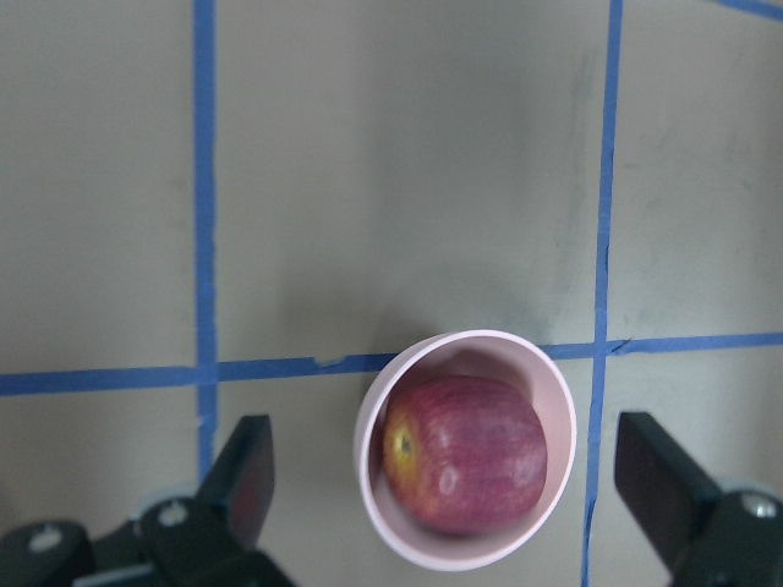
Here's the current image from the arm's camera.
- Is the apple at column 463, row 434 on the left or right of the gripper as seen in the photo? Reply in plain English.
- With the gripper as reference, the apple at column 463, row 434 sits to the right.
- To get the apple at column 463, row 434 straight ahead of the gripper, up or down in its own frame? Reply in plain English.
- For pointing at the apple at column 463, row 434, the required vertical shift in the gripper's frame is down.
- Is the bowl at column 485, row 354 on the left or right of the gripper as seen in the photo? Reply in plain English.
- With the gripper as reference, the bowl at column 485, row 354 sits to the right.
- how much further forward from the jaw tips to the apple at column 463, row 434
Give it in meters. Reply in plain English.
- The along-axis distance from the fingertips to the apple at column 463, row 434 works out to 0.097 m.
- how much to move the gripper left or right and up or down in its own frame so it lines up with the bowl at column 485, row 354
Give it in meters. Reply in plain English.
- To center the bowl at column 485, row 354 on the tool axis, the gripper moves 0.030 m right and 0.025 m down.
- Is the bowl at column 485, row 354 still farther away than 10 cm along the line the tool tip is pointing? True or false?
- true
